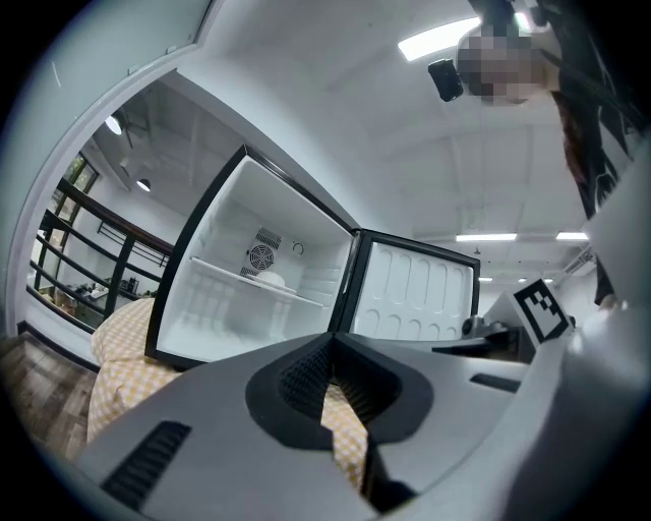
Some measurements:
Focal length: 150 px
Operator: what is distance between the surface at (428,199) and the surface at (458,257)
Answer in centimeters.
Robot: 332.5 centimeters
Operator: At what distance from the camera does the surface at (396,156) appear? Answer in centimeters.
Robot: 229.7 centimeters
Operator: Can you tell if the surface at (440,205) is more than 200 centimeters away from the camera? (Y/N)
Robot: Y
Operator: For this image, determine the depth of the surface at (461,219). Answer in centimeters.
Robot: 289.0 centimeters
